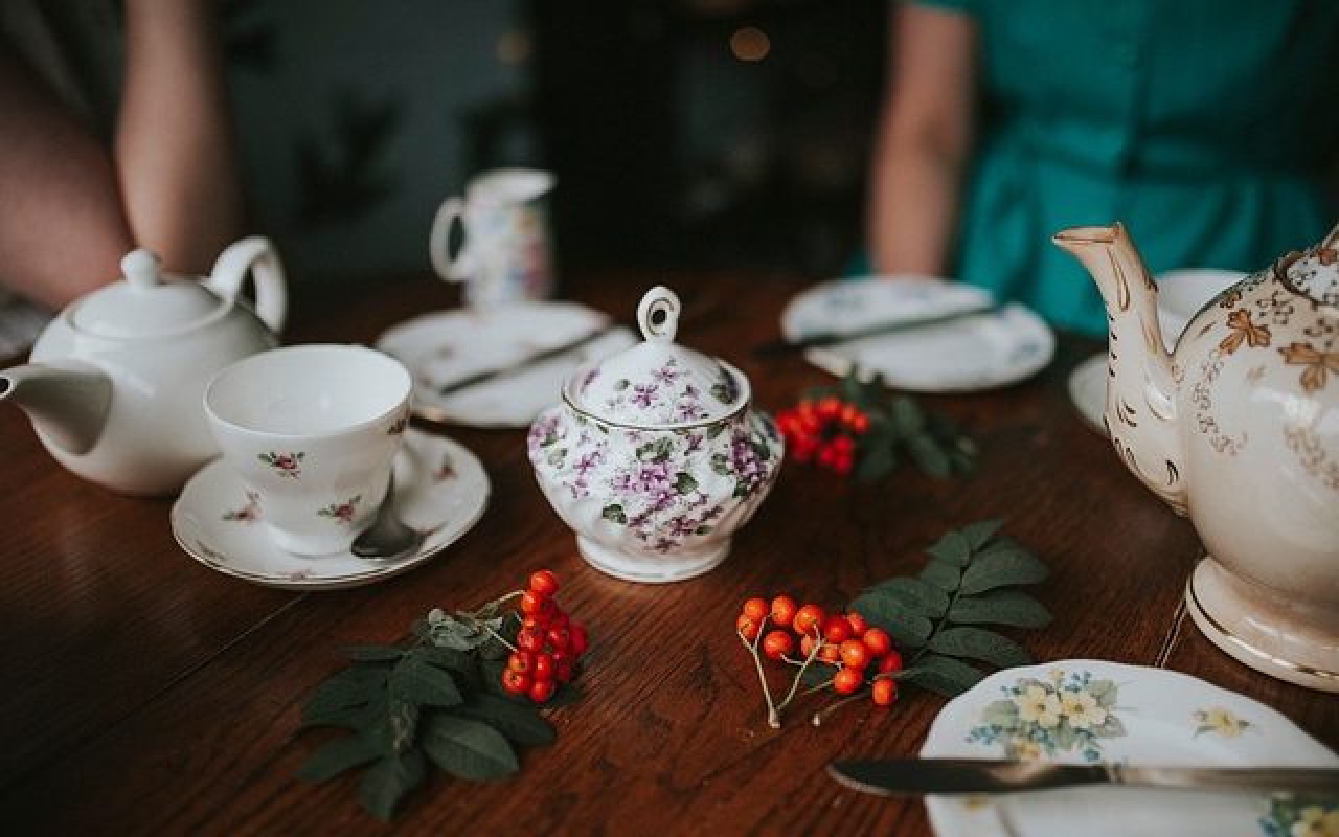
Input: depth from camera for the white saucer @ (256, 555)
Tell me briefly.
Output: 26.7 inches from the camera.
Input: How much distance separates the camera from the butter knife @ (869, 331)? Tell me briefly.
Output: I'd say 36.4 inches.
Input: Tell me the distance from the viewpoint to the sugar bowl lid @ (657, 377). Tell me briefly.
Output: I'd estimate 25.5 inches.
Input: Tell me how far into the scene the white teacup @ (312, 438) sits, measured from the camera. Tell me briefly.
Output: Maybe 25.1 inches.
Input: farther from camera: the leafy sprig @ (425, 708) than the surface at (243, 584)?
Output: No.
Input: Depth to the floral sugar bowl @ (655, 455), please. Tell me briefly.
Output: It's roughly 25.1 inches from the lens.
